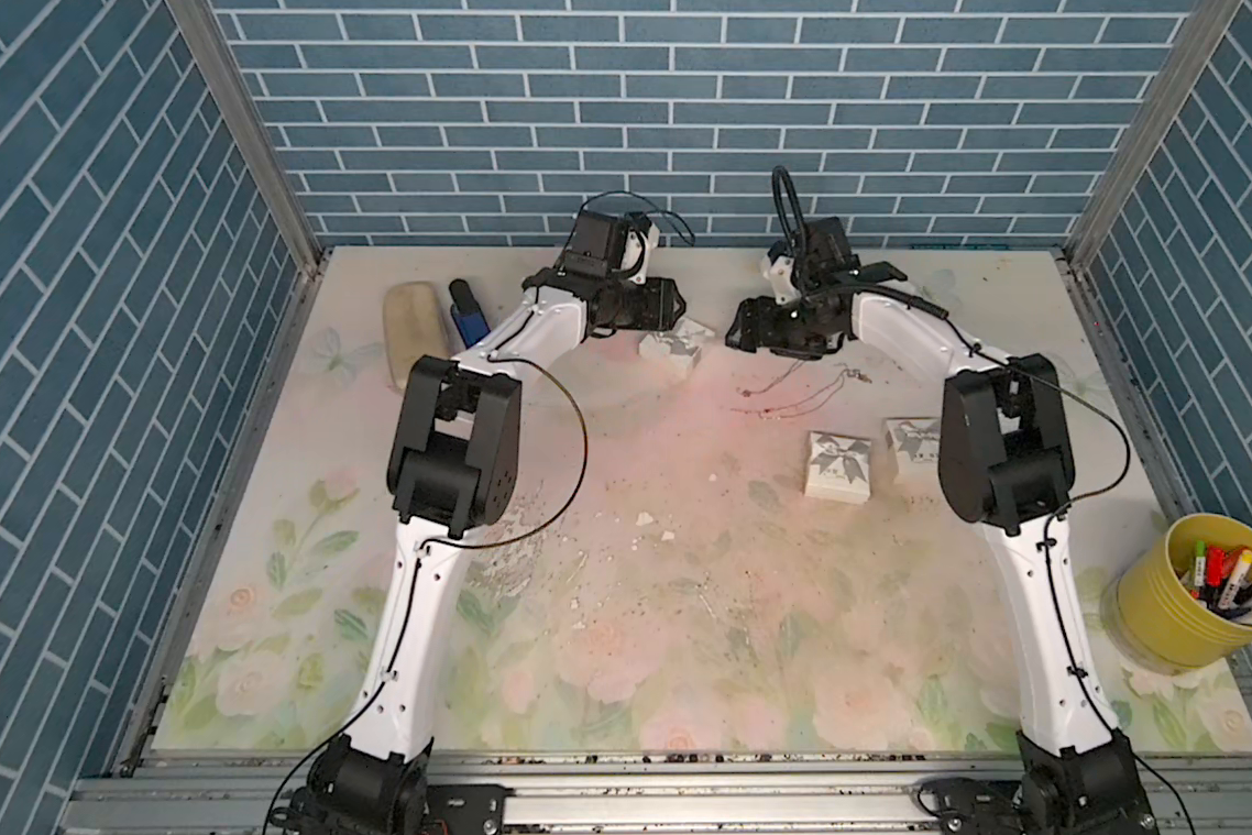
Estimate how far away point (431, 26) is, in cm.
97.8
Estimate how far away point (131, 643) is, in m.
0.863
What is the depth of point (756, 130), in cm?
110.2
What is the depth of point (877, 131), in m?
1.116
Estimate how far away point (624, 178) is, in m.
1.171
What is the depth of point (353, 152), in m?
1.131
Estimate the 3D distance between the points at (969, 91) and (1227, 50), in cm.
28.6
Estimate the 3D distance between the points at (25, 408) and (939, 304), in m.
1.082
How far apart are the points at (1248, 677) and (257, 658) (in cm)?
106.5
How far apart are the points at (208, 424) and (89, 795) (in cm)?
40.2
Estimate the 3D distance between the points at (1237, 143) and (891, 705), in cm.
75.0
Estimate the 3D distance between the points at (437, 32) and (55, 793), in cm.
87.7
